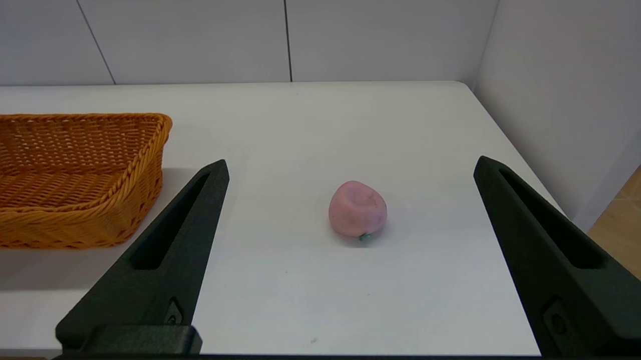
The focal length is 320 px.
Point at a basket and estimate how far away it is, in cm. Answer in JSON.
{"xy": [81, 159], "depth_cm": 43.8}
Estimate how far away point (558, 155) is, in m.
0.424
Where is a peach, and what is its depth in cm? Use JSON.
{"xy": [357, 204], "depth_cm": 31.9}
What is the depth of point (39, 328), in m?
0.277
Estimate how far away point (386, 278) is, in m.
0.305
